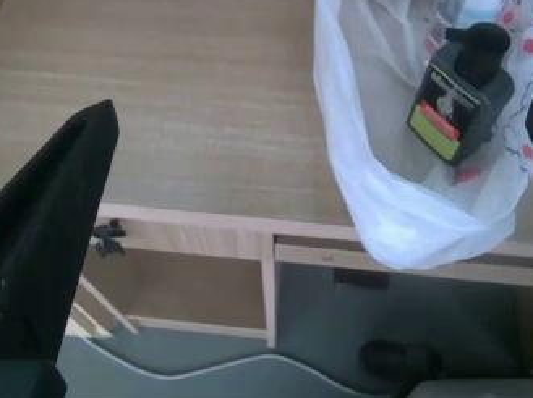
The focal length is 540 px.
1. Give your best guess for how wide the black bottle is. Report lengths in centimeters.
about 6.4 cm
